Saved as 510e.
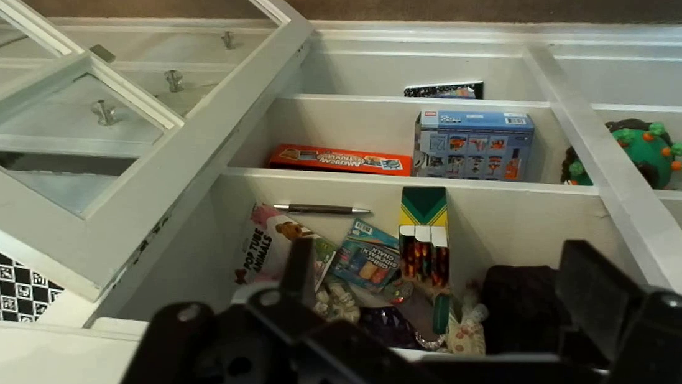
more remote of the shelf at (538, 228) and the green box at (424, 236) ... the shelf
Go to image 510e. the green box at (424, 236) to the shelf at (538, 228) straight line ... 0.20 m
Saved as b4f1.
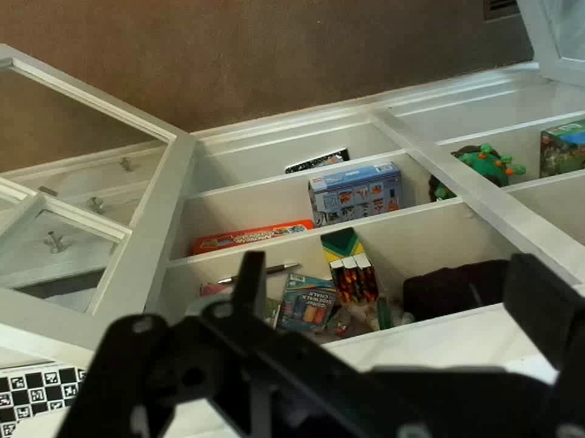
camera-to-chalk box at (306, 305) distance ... 0.76 m
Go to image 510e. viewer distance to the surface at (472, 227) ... 0.63 m
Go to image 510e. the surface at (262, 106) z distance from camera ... 0.79 m
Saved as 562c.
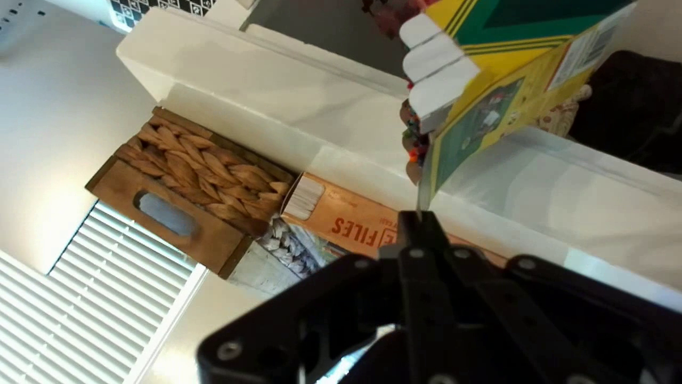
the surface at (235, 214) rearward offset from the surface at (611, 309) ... 0.28 m
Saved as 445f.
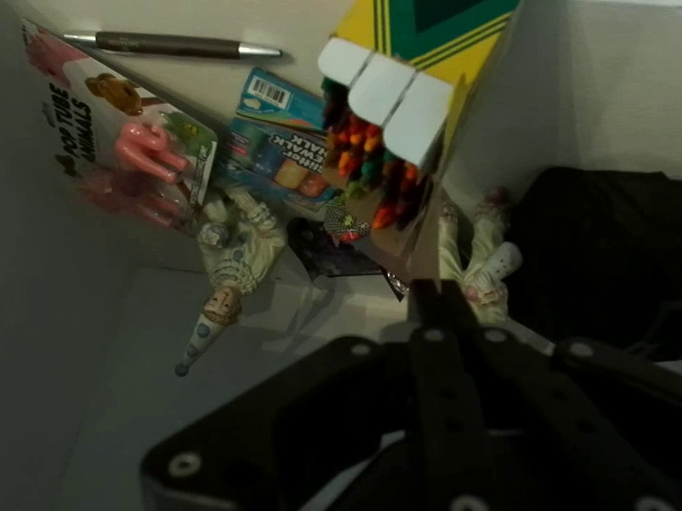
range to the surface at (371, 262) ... 0.52 m
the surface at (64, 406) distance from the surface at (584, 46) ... 0.57 m
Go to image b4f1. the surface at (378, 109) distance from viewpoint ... 1.24 m
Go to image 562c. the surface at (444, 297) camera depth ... 0.10 m
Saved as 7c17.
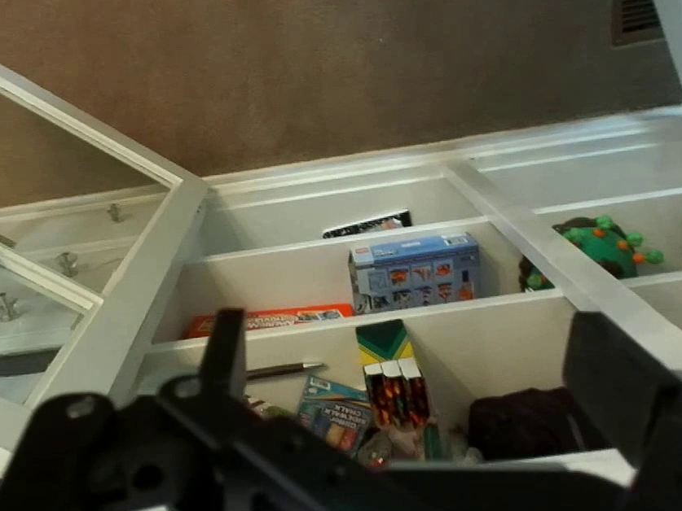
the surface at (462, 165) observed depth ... 1.21 m
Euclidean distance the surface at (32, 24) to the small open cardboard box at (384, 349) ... 1.05 m
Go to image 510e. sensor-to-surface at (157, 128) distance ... 0.58 m
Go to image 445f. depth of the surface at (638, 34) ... 0.27 m
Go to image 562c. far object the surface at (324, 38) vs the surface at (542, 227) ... the surface at (324, 38)
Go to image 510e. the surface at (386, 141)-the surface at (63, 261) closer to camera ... the surface at (63, 261)
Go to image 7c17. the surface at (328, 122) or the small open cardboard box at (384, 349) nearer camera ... the small open cardboard box at (384, 349)
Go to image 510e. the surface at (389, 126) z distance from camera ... 0.87 m
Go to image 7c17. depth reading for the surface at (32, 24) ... 1.20 m
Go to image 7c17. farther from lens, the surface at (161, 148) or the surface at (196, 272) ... the surface at (161, 148)
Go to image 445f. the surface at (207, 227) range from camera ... 0.42 m
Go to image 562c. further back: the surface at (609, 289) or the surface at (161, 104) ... the surface at (161, 104)
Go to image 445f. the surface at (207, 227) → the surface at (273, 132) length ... 0.12 m
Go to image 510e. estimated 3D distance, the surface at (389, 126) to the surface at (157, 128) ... 0.44 m
